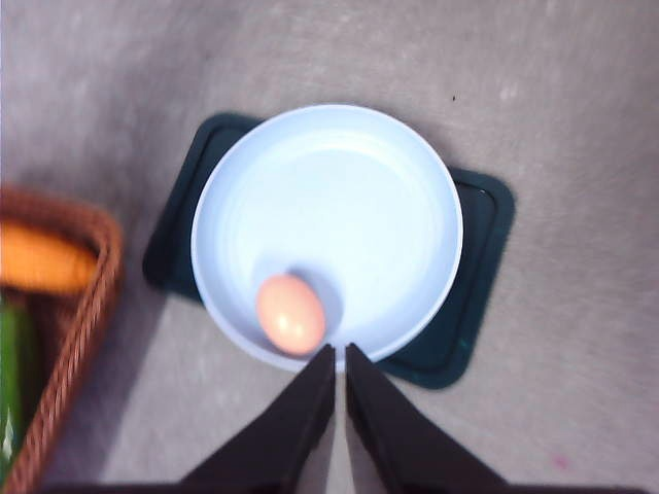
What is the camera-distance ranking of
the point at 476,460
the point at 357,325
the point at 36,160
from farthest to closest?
the point at 36,160 > the point at 357,325 > the point at 476,460

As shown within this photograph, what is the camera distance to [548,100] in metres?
0.363

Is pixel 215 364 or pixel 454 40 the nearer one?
pixel 215 364

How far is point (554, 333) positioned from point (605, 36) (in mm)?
237

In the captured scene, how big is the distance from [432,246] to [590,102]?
0.167 metres

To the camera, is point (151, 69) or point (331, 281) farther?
point (151, 69)

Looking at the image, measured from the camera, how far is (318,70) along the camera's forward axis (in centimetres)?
40.2

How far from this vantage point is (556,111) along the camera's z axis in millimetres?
359

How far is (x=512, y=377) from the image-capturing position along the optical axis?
323 mm

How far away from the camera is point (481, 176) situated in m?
0.350

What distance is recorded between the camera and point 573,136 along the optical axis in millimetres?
353

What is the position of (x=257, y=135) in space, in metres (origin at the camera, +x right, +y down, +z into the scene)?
(-0.063, -0.086, 0.362)

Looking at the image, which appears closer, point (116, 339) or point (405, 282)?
point (405, 282)

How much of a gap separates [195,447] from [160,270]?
13.9cm

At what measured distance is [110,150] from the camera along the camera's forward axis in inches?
16.49

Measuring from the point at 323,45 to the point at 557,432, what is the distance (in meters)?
0.351

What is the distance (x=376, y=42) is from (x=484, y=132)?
12.2cm

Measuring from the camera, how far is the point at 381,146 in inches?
13.98

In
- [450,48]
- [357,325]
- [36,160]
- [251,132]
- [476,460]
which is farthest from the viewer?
[36,160]

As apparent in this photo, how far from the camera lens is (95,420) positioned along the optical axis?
1.197 feet

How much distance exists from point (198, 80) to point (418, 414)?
1.329 feet

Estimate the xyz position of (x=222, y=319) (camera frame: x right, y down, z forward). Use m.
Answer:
(-0.083, 0.053, 0.334)

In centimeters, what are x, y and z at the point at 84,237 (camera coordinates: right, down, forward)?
(-19.4, -0.7, 35.8)
